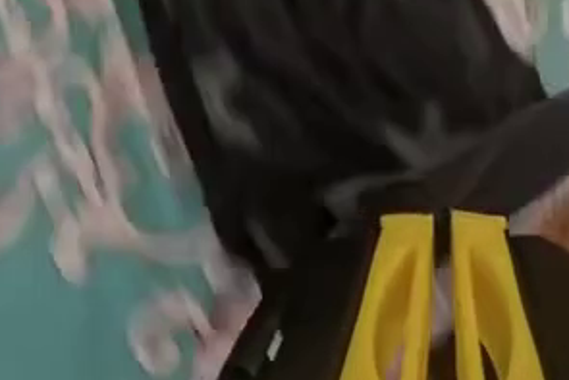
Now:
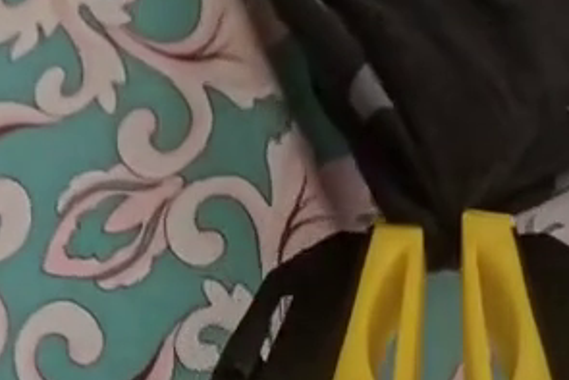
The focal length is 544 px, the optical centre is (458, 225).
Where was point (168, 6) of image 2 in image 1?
out of view
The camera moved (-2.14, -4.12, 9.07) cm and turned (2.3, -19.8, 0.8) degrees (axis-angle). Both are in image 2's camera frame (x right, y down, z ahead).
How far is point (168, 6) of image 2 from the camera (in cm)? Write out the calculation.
Match in image 1: out of view, so can't triangulate
Depth by eye: about 13.5 cm
